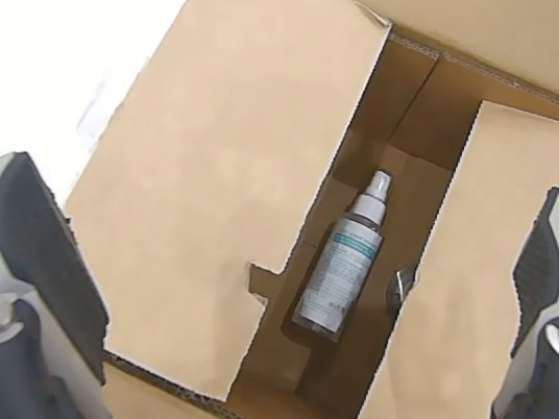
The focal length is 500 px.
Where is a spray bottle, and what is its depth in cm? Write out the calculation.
Pixel: (341, 261)
Edges: (312, 331), (387, 173)
Apparent span = √((387 − 312)² + (331 − 173)²) = 175 px
Actual span ≈ 13.5 cm
Depth = focal length × actual span / apparent span = 500 × 13.5 / 175 = 38.6 cm
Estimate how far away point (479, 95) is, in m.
0.318
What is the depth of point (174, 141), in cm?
26.8
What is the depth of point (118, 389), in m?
0.225
